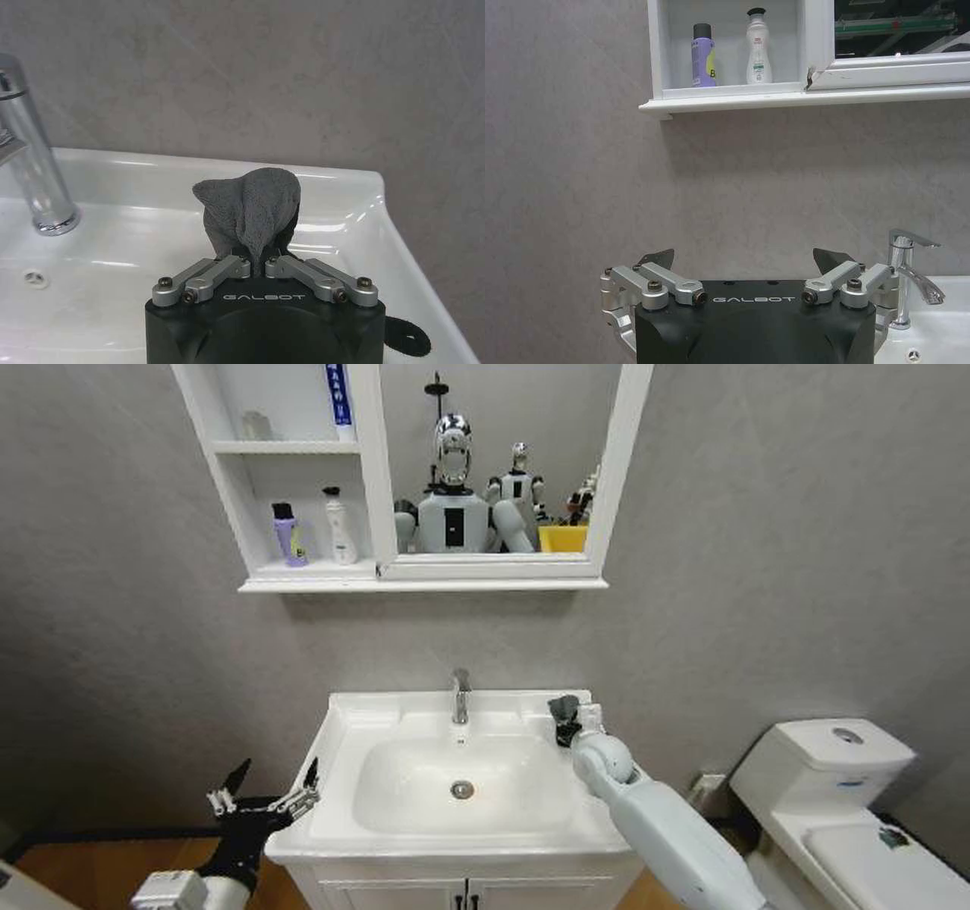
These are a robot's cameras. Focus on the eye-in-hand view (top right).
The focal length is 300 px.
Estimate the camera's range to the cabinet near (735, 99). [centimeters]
roughly 51.7 centimeters
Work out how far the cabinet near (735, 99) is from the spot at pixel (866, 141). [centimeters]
roughly 29.8 centimeters
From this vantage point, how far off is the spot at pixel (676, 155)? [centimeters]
roughly 65.6 centimeters
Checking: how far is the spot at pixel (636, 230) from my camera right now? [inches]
roughly 26.9 inches
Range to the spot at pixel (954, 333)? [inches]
roughly 22.3 inches
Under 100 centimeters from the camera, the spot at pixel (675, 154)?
yes
